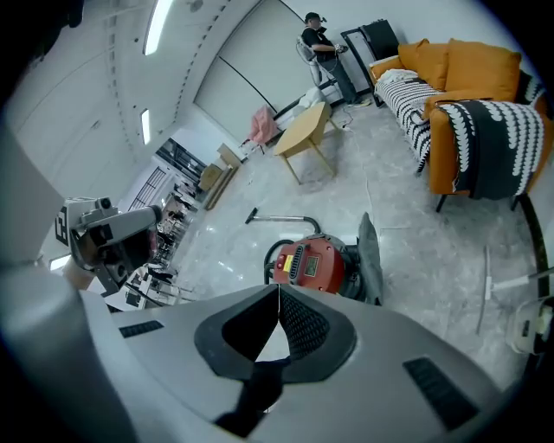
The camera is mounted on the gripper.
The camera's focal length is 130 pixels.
is the surface at [216, 181] nearer to camera compared to the light wooden table @ [305, 131]
Yes or no?
No
What's the camera depth reading for the surface at [392, 227]? Round it.
0.6 m
How far back from the lens is the surface at [206, 163]? Round it.
5.1 m
quick q: the surface at [331, 290] farther from cam than the surface at [204, 121]? Yes or no?
No
Tell me the distance between the light wooden table @ [305, 131] and the surface at [176, 234]. Round it.
5.4 m
What is the depth value of the surface at [273, 100]? Round it.
2.4 m
